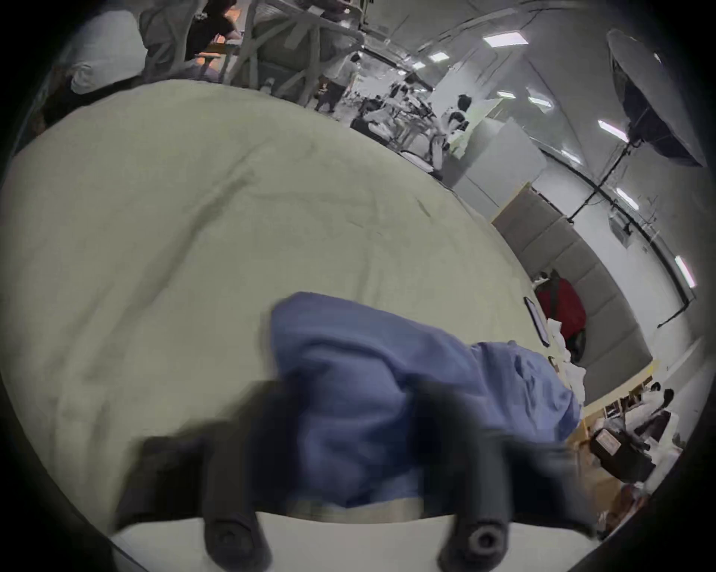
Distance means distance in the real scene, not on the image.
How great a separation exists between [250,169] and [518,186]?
3.714m

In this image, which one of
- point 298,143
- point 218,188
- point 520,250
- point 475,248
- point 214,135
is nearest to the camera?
point 218,188

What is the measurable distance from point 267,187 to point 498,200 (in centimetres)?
361.4

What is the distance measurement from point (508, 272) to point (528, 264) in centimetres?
45.6

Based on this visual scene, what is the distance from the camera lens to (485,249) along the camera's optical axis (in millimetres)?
549

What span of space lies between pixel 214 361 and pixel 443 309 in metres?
0.222

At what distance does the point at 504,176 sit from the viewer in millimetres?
2408

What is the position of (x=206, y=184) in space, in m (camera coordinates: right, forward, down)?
(-0.146, 0.154, -0.098)

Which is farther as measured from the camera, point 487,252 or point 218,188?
point 487,252

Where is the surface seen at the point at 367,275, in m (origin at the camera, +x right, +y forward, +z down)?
(0.008, 0.193, -0.011)

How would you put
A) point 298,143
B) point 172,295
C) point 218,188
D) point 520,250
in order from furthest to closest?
point 520,250 > point 298,143 > point 218,188 > point 172,295

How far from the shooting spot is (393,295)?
0.643 feet

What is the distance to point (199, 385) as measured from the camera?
0.247 ft

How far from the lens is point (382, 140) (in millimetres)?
2916

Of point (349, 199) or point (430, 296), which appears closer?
point (430, 296)

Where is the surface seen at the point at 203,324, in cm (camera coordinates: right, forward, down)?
(-8.4, 9.4, 2.1)

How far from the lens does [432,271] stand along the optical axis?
26.9 cm

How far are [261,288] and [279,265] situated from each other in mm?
25

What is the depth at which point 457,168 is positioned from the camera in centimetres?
278.3

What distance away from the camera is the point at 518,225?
92.3cm

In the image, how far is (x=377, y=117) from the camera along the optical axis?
2784mm

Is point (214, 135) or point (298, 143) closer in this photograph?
point (214, 135)

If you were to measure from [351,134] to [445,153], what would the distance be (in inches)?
102.38
